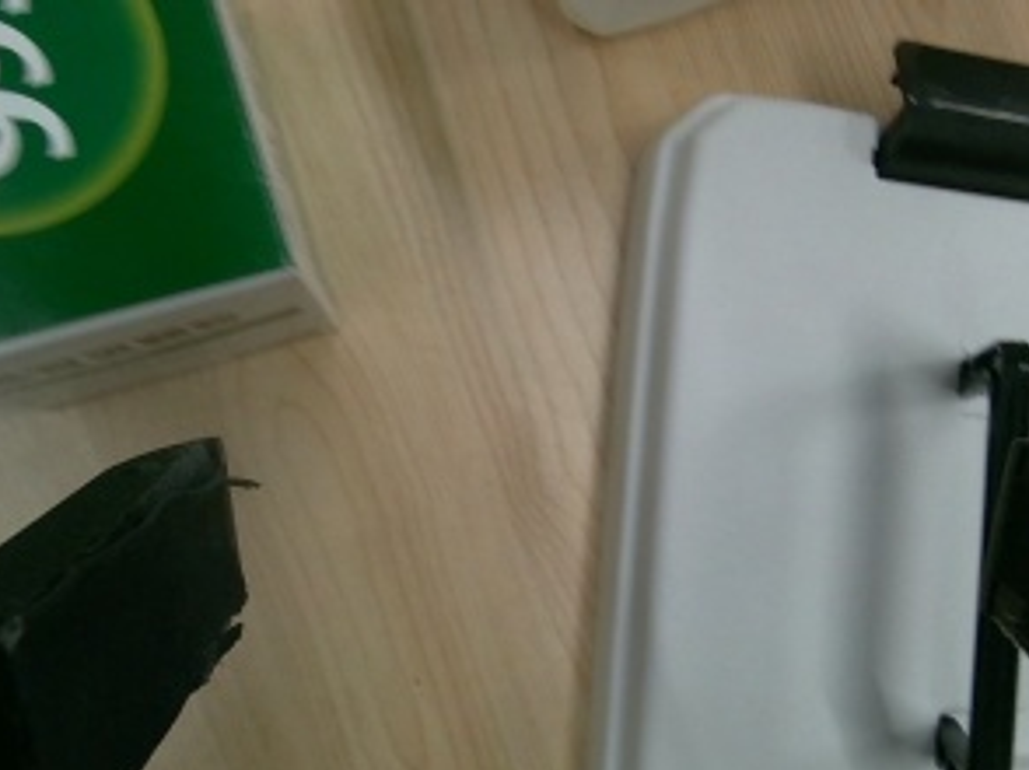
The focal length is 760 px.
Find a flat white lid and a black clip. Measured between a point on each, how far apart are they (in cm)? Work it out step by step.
Flat white lid: pixel (929, 526), depth ≈ 20.1 cm
Black clip: pixel (1002, 120), depth ≈ 19.1 cm
Difference in the image plane ≈ 10.5 cm
Depth difference = 20.1 − 19.1 = 1.0 cm
Distance = √(difference in the image plane² + depth difference²) = √(10.5² + 1.0²) = 10.5 cm
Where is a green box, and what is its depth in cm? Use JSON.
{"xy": [19, 173], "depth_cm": 11.6}
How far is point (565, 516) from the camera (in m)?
0.21
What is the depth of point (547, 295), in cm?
20.8
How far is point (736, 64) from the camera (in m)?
0.22
